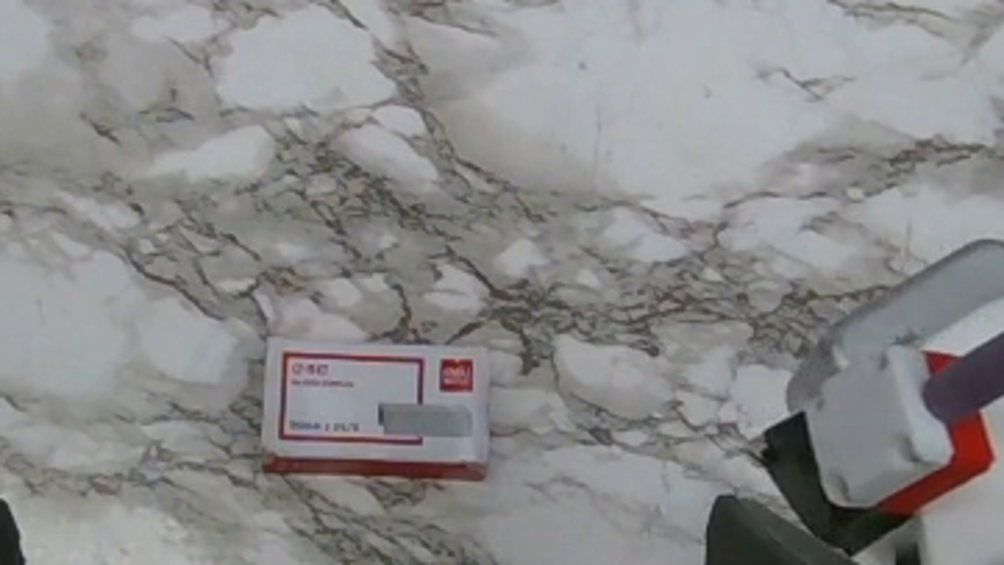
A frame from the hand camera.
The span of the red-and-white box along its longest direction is 3 in.
